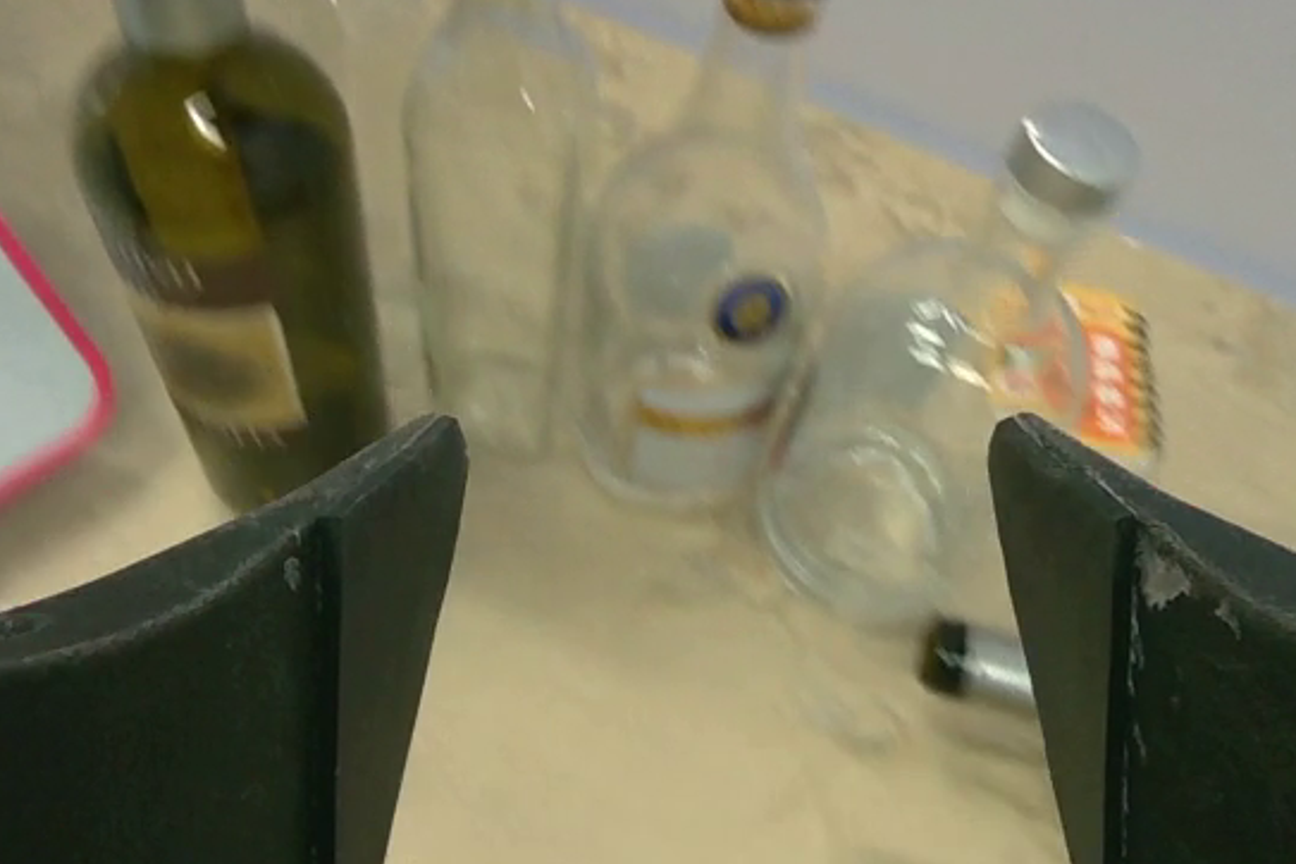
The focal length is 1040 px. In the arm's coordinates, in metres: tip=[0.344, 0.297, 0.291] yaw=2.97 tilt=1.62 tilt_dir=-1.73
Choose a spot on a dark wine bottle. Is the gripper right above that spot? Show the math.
Dark wine bottle: at (216, 254)
Going straight down, the gripper lands: below the image
Error right in the image ~ -0.129 m
Error up in the image ~ 0.116 m
Image right, in the arm's axes = (cos(yaw), sin(yaw)) = (cos(2.97), sin(2.97)) = (-0.985, 0.171)
Image up, in the arm's axes = (-sin(yaw), cos(yaw)) = (-0.171, -0.985)
Move = error right * image right + error up * image up = -0.129 * (-0.985, 0.171) + 0.116 * (-0.171, -0.985) = (0.107, -0.136) m
Target = tip + move = (0.344, 0.297) + (0.107, -0.136) = (0.451, 0.161) m
Length of the move = sqrt(0.107**2 + (-0.136)**2) = 0.173 m
Lined up (within 0.02 m)? 0.173 >= 0.02, so no
